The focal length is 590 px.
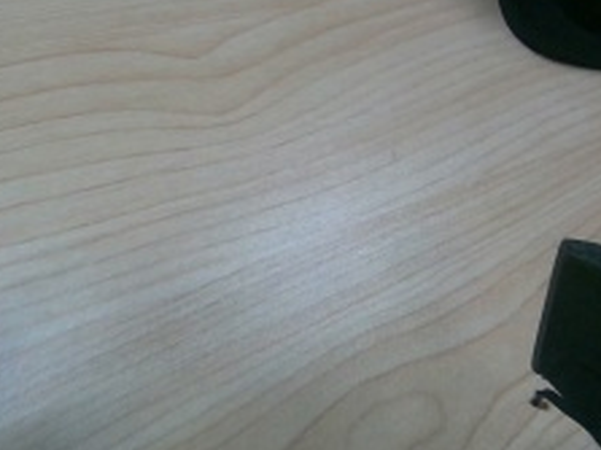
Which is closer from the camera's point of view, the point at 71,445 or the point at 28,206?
the point at 71,445

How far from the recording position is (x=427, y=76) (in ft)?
0.666

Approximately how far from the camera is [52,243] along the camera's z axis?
12.7cm

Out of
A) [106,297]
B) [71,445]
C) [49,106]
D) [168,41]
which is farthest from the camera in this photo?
[168,41]

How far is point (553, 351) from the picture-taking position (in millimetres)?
95

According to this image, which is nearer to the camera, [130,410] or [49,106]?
[130,410]

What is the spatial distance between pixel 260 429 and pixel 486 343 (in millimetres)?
59

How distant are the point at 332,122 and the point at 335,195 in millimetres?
28

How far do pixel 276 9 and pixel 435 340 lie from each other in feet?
0.417

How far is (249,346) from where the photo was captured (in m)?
0.126

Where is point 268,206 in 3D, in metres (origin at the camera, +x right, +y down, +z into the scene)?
(-0.009, -0.005, 0.151)

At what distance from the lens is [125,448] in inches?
4.18

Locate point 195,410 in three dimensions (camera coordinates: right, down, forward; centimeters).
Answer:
(-2.1, 3.7, 11.4)

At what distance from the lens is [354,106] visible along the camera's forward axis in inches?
7.24

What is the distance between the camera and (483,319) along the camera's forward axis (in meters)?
0.148

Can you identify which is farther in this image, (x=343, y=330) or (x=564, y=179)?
(x=564, y=179)

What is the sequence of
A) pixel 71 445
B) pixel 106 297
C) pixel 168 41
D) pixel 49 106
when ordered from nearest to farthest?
pixel 71 445 < pixel 106 297 < pixel 49 106 < pixel 168 41

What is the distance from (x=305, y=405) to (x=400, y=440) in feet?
0.067

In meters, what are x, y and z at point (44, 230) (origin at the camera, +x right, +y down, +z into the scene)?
(-0.059, 0.001, 0.129)

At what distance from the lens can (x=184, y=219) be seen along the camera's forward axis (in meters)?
0.142

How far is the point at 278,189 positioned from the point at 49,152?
0.060 metres

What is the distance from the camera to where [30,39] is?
0.166 m

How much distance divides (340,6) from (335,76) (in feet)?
0.134
